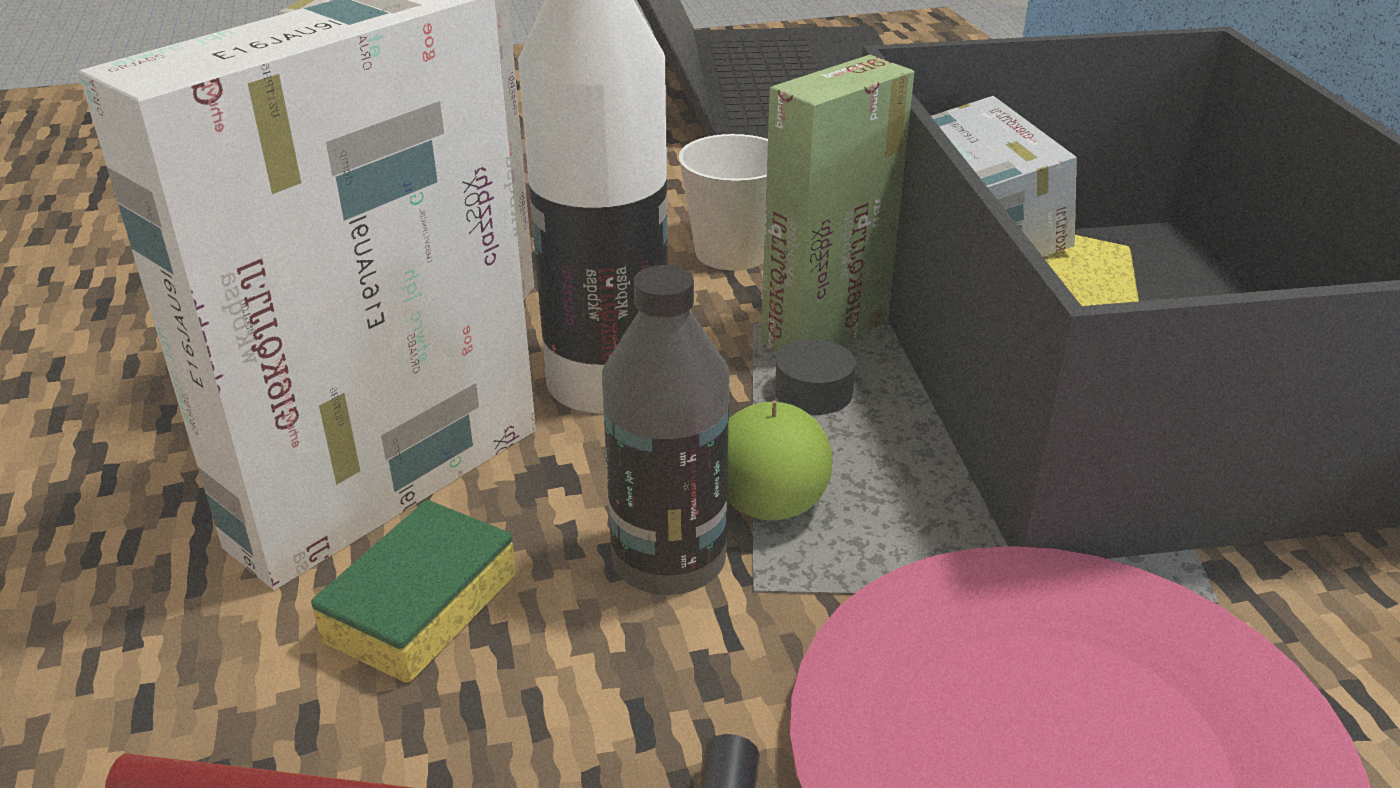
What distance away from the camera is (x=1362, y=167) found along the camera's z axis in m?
0.811

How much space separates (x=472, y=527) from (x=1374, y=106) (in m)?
0.874

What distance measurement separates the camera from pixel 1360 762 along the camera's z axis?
56.8cm

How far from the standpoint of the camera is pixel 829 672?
617mm

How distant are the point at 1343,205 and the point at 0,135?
1.210 meters

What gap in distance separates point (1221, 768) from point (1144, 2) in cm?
101.7

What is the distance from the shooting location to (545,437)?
805mm

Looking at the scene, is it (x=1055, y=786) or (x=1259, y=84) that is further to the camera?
(x=1259, y=84)

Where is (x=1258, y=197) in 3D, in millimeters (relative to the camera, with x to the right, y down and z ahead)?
(428, -151, 930)

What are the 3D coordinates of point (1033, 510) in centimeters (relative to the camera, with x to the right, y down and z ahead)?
(18.6, 6.5, 67.5)

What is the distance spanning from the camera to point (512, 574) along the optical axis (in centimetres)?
69.3

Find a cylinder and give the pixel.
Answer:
(815, 376)

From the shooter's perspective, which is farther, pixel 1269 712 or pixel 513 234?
pixel 513 234

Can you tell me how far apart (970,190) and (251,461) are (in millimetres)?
437

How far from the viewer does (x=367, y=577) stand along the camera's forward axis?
0.651 m

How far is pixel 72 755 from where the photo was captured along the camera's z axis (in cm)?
59.4

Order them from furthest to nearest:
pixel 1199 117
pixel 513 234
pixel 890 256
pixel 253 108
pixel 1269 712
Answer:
pixel 1199 117 > pixel 890 256 > pixel 513 234 > pixel 1269 712 > pixel 253 108

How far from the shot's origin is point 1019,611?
661 millimetres

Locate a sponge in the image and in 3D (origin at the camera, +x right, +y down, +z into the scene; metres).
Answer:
[414, 589], at (-0.151, 0.104, 0.643)
